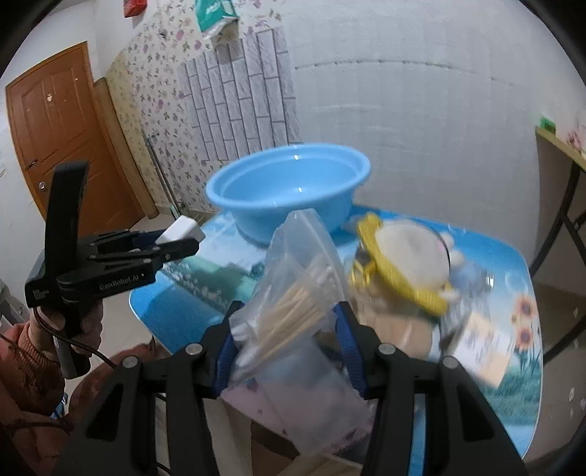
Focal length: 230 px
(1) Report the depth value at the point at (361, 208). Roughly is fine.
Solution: ~0.37 metres
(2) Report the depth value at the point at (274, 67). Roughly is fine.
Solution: ~0.64 metres
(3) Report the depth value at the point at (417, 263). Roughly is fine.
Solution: ~0.15 metres
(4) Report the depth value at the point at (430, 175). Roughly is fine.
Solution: ~0.64 metres
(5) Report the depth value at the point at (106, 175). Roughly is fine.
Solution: ~1.41 metres
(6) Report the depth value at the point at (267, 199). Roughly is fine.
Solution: ~0.44 metres
